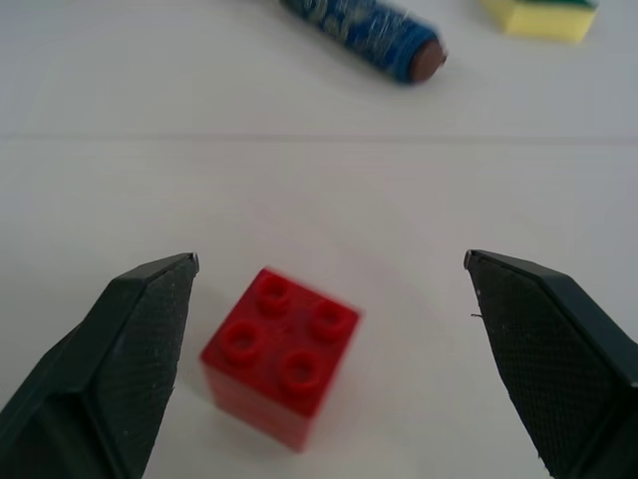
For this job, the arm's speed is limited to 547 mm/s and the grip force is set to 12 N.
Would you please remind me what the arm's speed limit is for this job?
The arm's speed limit is 547 mm/s.
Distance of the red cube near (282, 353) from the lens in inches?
4.1 in
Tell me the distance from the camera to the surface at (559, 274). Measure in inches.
2.9 in
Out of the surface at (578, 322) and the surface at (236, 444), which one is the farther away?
The surface at (236, 444)
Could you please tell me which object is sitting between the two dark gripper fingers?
A red toy brick with four studs on top is between the two gripper fingers.
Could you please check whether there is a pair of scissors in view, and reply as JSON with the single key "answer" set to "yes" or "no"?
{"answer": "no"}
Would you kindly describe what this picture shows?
Two dark gripper fingers frame a red studded toy brick on a white surface, with a blue patterned cylinder with a brown end and a yellow and green object partly visible at the top.
